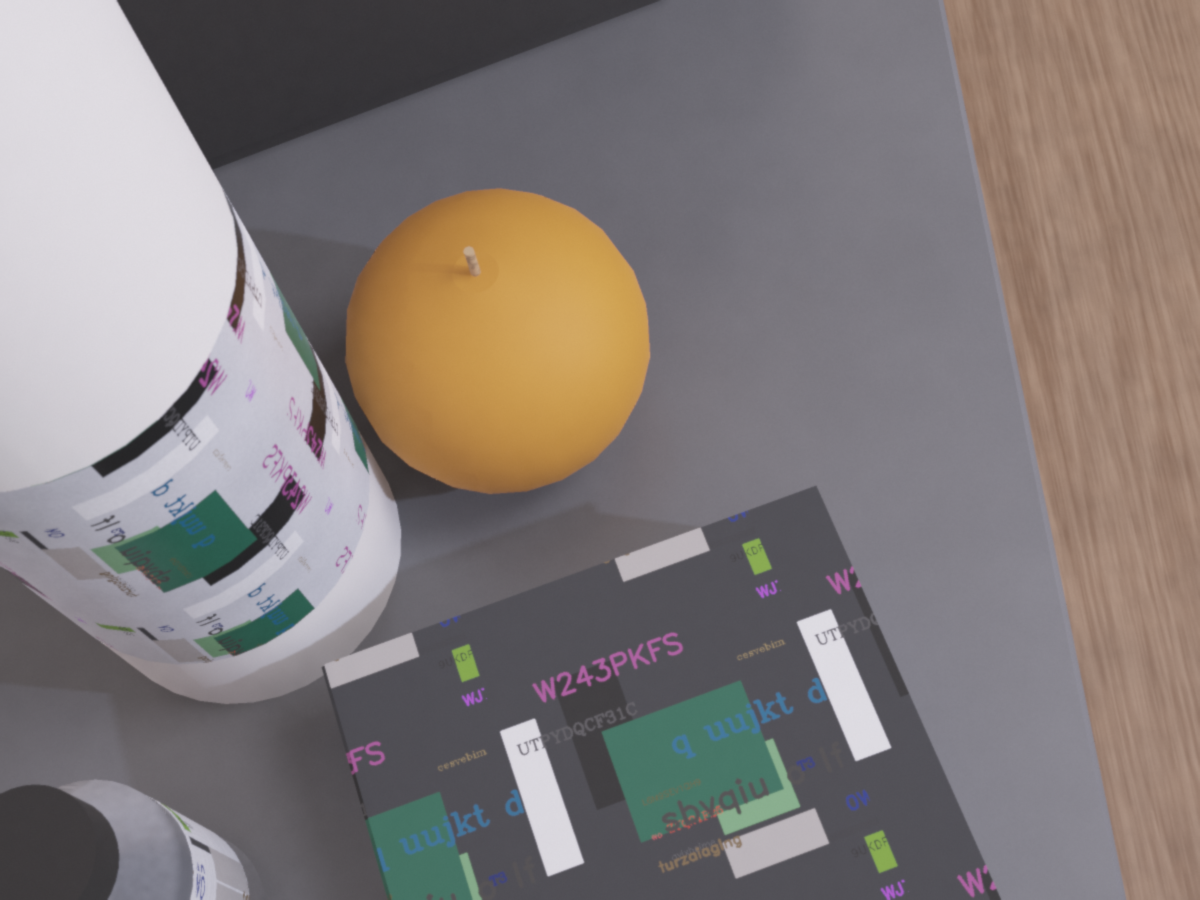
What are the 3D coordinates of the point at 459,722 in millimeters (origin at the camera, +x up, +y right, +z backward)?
(-67, -35, -388)

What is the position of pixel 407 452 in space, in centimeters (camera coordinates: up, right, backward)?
(-0.1, -5.0, -41.0)

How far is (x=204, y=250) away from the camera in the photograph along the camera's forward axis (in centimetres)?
28.8

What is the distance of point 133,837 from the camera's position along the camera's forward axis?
1.118 feet

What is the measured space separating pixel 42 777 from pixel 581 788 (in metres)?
0.155

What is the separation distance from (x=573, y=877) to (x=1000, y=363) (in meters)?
0.192

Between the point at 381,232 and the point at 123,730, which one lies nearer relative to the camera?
the point at 123,730

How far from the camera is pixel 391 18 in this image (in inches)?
18.35

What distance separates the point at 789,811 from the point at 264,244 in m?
0.242

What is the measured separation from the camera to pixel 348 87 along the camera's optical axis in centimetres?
48.9

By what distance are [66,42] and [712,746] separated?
224mm

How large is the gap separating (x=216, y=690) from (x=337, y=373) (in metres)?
0.103

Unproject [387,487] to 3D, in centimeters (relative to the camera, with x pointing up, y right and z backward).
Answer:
(-1.1, -6.0, -44.4)

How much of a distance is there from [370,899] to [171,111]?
0.219 metres

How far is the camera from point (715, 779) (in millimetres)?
377

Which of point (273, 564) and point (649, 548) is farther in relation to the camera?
point (649, 548)

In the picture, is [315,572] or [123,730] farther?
[123,730]

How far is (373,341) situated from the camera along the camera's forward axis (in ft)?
1.312

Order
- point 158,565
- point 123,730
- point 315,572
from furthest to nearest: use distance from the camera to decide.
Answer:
1. point 123,730
2. point 315,572
3. point 158,565

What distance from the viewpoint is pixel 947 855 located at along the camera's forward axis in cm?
36.5

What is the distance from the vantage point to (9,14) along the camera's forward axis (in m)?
0.224

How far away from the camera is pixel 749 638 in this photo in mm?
390

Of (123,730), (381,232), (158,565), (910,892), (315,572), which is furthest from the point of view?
(381,232)
